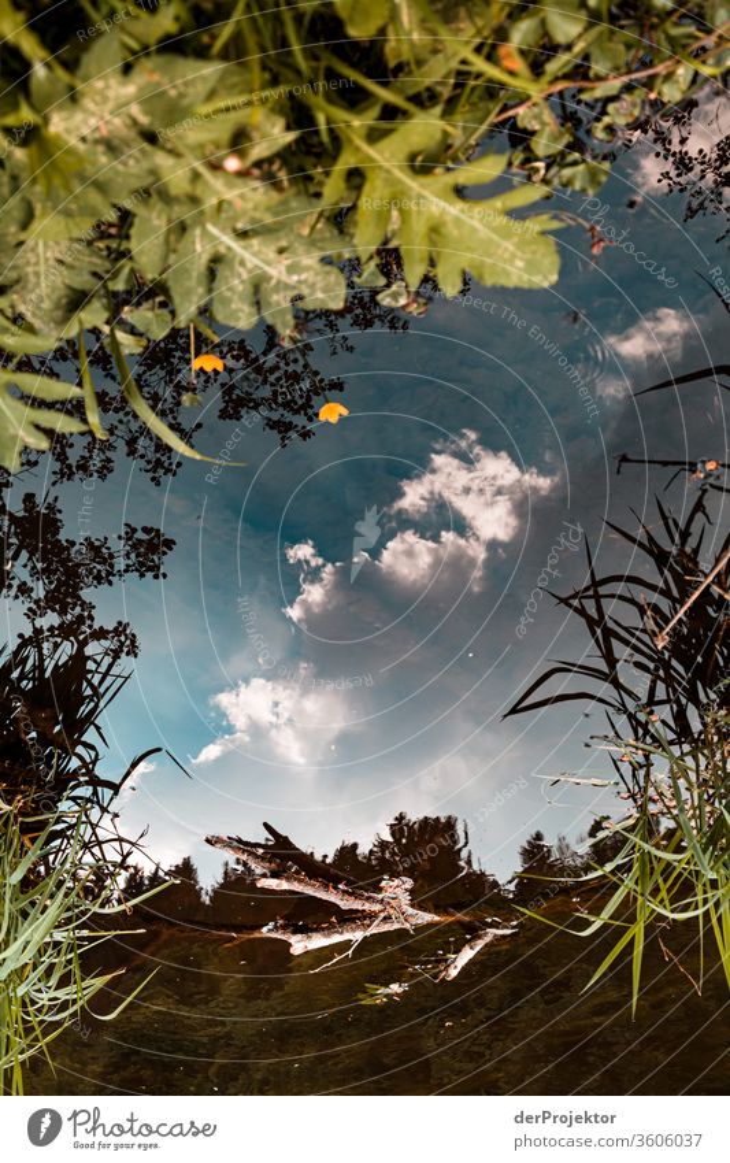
### depth of the spot at pixel column 301, row 400
Write numbers in words.
Three hundred forty-three centimetres

### What's the z-distance of the driftwood log at pixel column 345, row 897 from the camera? Write numbers in words.
Three hundred five centimetres

### Tell me which of the bare branch at pixel column 473, row 951 and the spot at pixel column 82, row 119 is more distant from the lens.
The bare branch at pixel column 473, row 951

### depth of the spot at pixel column 282, row 373
Write numbers in words.
Three hundred thirty-six centimetres

